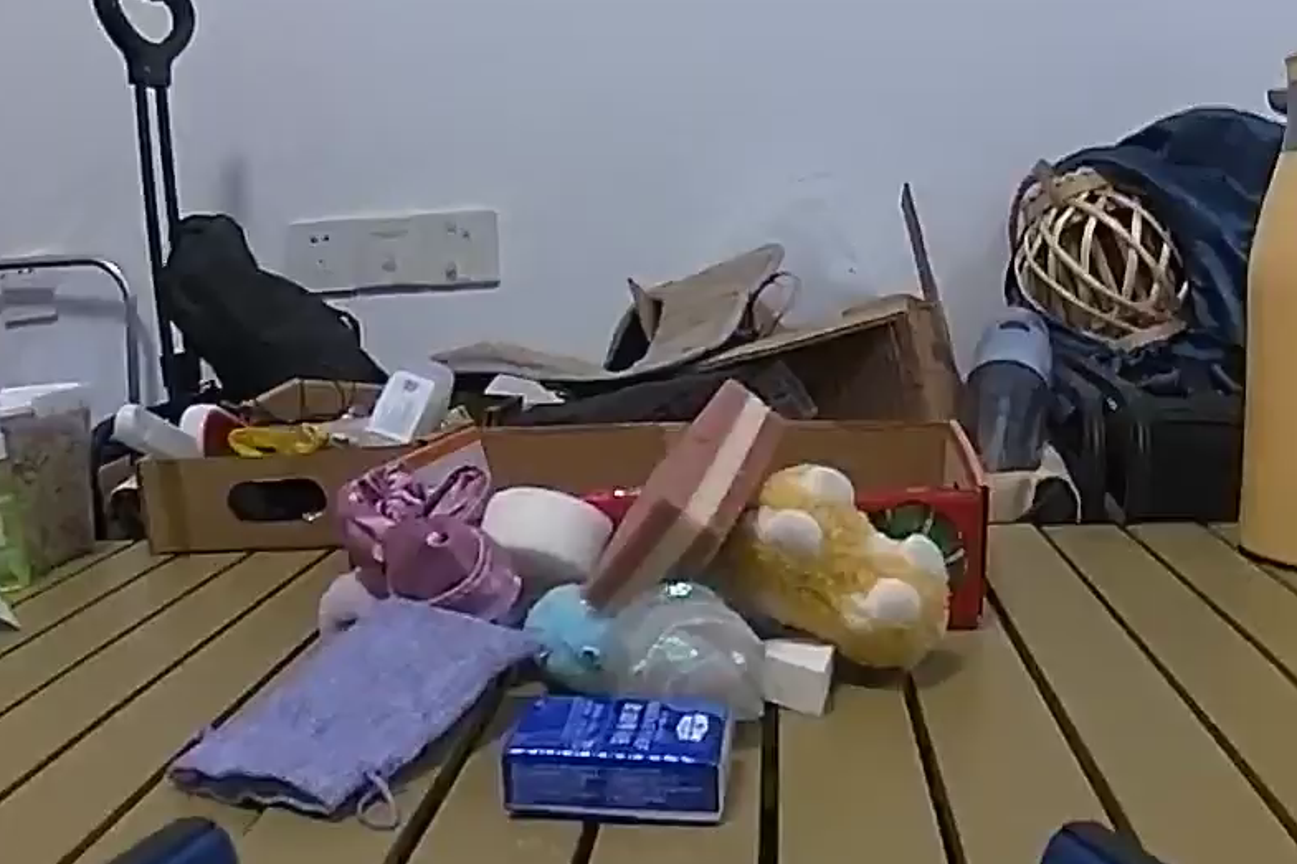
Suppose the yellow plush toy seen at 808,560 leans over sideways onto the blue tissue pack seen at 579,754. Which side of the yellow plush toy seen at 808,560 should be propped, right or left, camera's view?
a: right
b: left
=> b
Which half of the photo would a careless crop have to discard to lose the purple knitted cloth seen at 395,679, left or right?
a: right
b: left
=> b
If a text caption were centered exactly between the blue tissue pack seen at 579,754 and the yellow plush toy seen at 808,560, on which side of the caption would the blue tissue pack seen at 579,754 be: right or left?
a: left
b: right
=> a
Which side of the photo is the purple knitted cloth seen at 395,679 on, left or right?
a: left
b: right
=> a
